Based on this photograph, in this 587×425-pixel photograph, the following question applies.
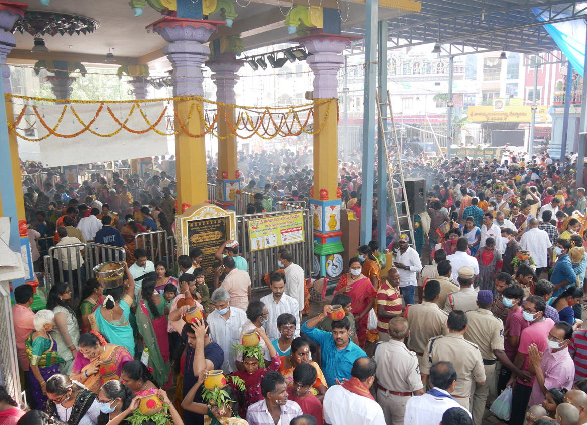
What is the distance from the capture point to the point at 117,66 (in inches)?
695

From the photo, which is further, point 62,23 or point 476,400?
point 62,23

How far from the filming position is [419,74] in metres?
48.6

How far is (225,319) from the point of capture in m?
4.31

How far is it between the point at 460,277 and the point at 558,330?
4.04 ft

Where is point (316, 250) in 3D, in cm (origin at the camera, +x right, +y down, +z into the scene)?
(44, 71, 872)

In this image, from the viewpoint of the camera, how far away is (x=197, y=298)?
16.9 feet

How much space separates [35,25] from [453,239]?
9437 millimetres

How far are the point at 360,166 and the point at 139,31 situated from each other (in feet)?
49.4

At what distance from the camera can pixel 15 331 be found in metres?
4.45

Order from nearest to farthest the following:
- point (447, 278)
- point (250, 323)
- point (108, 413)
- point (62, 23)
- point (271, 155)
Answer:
point (108, 413) < point (250, 323) < point (447, 278) < point (62, 23) < point (271, 155)

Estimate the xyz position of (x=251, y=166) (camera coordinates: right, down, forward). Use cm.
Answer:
(-224, -245, 2467)

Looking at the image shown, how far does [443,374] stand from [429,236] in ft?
22.4

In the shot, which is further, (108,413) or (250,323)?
(250,323)

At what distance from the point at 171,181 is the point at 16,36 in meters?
5.83

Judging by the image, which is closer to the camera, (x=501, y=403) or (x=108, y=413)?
(x=108, y=413)

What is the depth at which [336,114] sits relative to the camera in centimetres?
853

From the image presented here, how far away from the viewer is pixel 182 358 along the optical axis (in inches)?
172

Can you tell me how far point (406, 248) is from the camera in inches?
260

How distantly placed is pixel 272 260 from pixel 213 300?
3.85m

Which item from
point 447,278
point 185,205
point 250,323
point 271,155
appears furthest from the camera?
point 271,155

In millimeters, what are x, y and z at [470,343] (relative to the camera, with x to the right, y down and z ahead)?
(1487, 1101, 3869)

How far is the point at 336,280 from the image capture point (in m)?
8.84
